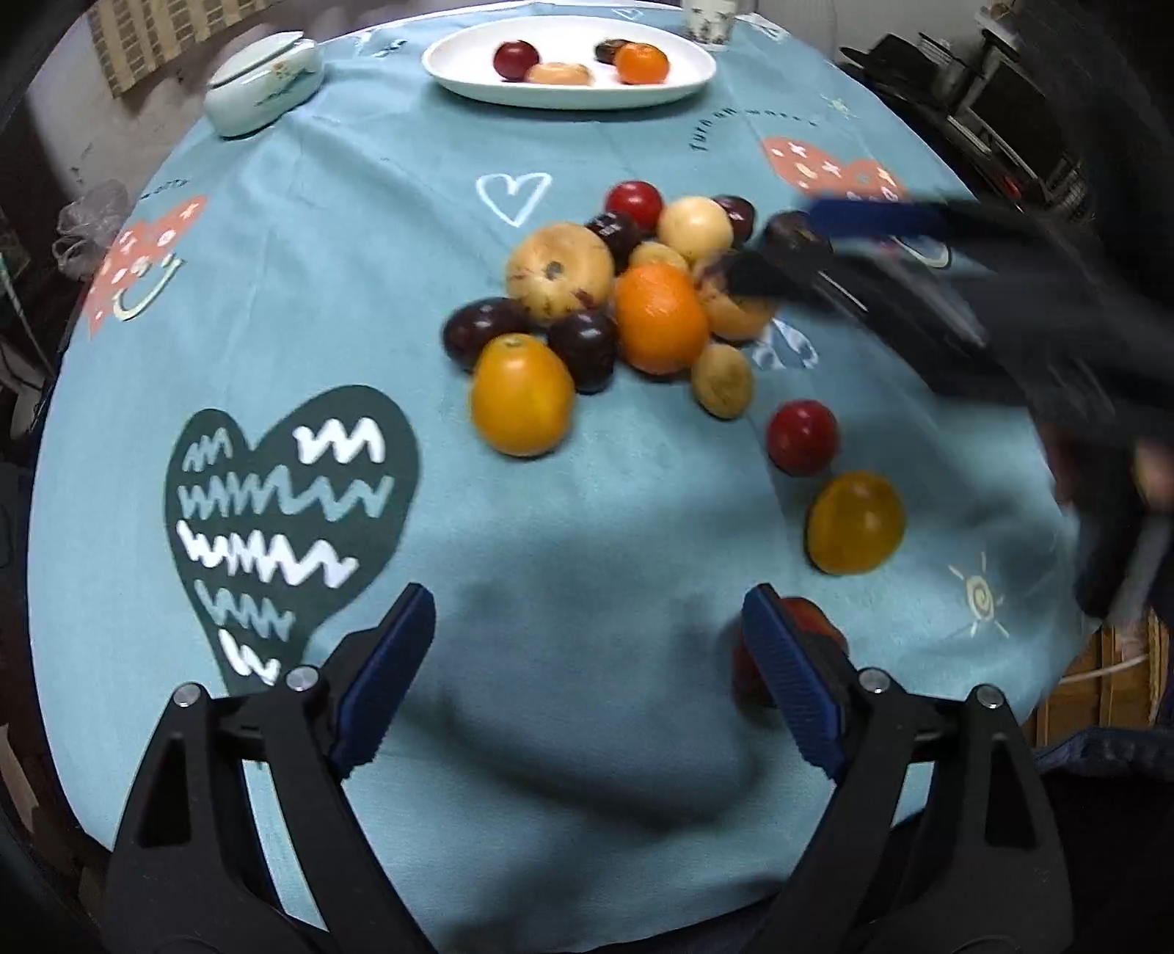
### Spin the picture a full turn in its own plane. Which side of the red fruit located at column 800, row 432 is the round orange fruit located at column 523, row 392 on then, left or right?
Left.

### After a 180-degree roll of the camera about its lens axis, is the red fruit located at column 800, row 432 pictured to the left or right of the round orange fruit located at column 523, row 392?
Left.

